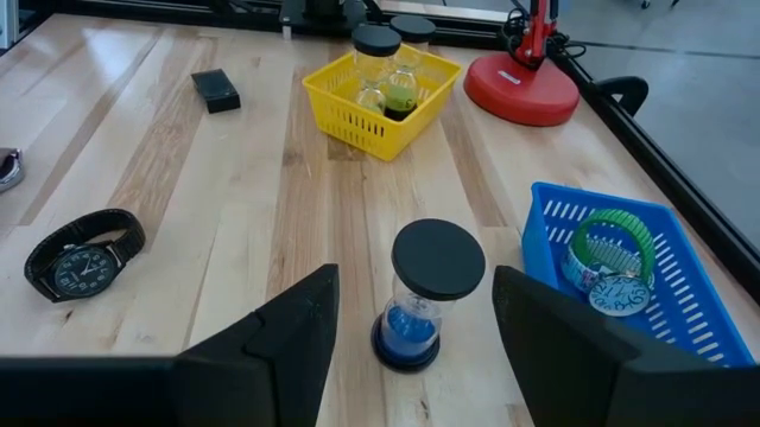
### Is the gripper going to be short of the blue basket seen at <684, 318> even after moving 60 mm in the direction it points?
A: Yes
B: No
A

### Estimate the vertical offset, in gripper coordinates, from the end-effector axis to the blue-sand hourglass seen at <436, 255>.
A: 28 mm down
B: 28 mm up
A

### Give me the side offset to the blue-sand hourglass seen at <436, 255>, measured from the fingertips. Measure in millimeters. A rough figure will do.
16 mm to the right.

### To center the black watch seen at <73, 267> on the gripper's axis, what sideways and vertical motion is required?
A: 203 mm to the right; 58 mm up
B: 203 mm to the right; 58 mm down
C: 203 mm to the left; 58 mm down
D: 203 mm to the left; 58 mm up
C

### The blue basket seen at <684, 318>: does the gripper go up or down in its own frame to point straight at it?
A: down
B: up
A

